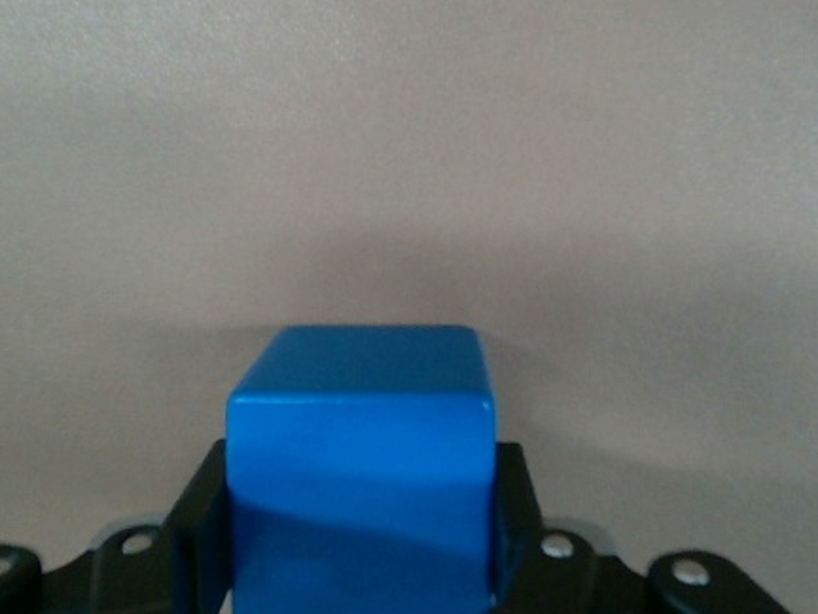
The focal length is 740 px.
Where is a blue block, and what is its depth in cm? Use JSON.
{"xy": [360, 427], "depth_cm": 13.0}
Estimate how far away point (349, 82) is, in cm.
16.6
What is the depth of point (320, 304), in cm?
17.1
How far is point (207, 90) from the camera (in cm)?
16.7
